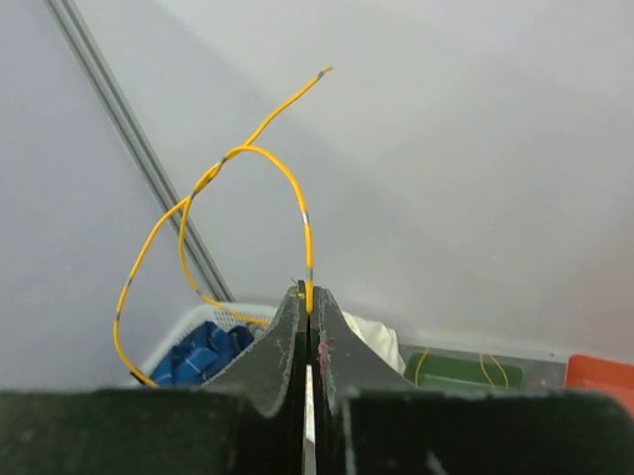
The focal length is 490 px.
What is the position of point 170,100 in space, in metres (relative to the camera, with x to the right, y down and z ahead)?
(-0.251, -0.235, 0.827)

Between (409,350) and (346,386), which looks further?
(409,350)

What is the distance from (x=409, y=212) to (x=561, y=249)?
0.738ft

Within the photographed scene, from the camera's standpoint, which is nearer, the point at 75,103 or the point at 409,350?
the point at 75,103

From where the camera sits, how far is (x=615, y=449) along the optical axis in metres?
0.03

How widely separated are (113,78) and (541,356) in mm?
878

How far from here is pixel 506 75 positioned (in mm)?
580

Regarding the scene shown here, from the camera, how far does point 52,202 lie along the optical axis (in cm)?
79.3

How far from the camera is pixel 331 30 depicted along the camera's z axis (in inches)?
24.97

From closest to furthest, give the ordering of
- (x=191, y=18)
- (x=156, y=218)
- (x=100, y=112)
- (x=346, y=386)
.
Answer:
1. (x=346, y=386)
2. (x=191, y=18)
3. (x=100, y=112)
4. (x=156, y=218)

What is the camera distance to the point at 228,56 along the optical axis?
28.54 inches

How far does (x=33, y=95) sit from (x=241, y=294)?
56.7 centimetres

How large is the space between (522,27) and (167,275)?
2.555 feet

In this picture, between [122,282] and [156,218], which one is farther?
[156,218]

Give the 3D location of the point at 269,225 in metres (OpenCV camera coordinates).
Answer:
(-0.089, -0.023, 0.922)

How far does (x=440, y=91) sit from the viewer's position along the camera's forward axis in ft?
2.05

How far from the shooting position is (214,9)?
26.94 inches

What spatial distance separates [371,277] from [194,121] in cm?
41.9

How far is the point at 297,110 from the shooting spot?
2.412 ft

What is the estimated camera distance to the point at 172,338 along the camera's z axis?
100.6cm

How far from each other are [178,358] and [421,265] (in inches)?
17.17

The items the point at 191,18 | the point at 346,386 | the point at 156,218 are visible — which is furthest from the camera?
the point at 156,218

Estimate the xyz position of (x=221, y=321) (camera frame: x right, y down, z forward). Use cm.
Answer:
(-20.2, 17.7, 103.0)
